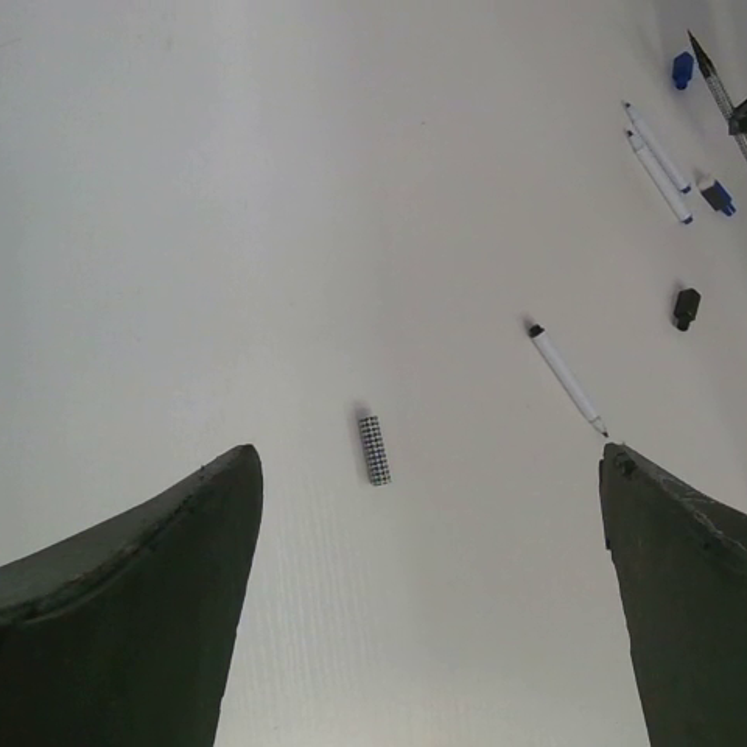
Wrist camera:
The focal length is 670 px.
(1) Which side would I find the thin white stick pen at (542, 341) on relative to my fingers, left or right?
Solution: right
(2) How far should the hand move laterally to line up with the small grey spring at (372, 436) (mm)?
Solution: left 31 millimeters
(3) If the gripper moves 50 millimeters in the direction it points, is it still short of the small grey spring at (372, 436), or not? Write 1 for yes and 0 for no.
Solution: 1
